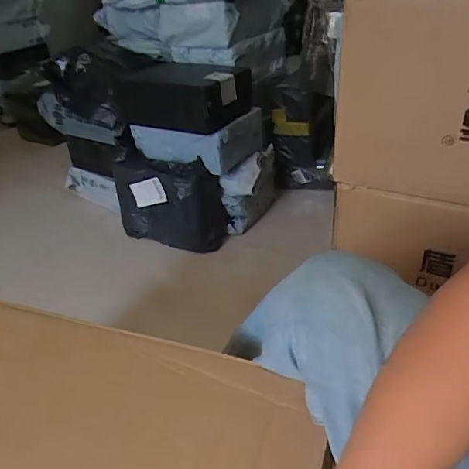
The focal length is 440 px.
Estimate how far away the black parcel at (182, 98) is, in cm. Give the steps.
Opposite edges: (112, 94), (252, 103)
Real size ≈ 41.3 cm
Apparent size = √((252 − 112)² + (103 − 94)²) = 140 px
Depth = focal length × real size ÷ apparent size = 440 × 41.3 ÷ 140 = 129.8 cm
